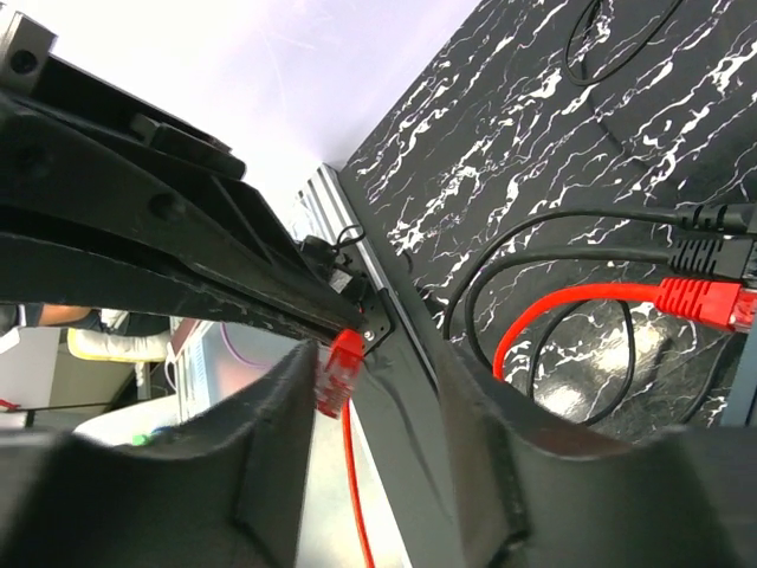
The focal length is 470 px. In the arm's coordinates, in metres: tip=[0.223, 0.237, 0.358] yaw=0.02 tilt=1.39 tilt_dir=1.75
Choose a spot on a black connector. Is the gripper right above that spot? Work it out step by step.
Black connector: at (722, 259)
Going straight down, the gripper lands at: (654, 449)
Offset right in the image: about 0.093 m
Offset up in the image: about 0.020 m
Image right, in the arm's axes = (cos(yaw), sin(yaw)) = (cos(0.02), sin(0.02)) = (1.000, 0.020)
Image up, in the arm's axes = (-sin(yaw), cos(yaw)) = (-0.020, 1.000)
Move = offset right * image right + offset up * image up = 0.093 * (1.000, 0.020) + 0.020 * (-0.020, 1.000) = (0.093, 0.022) m
Target = tip + move = (0.223, 0.237) + (0.093, 0.022) = (0.316, 0.259) m
Length of the move = sqrt(0.093^2 + 0.022^2) = 0.096 m
Lined up (within 0.02 m)? 0.096 >= 0.02, so no
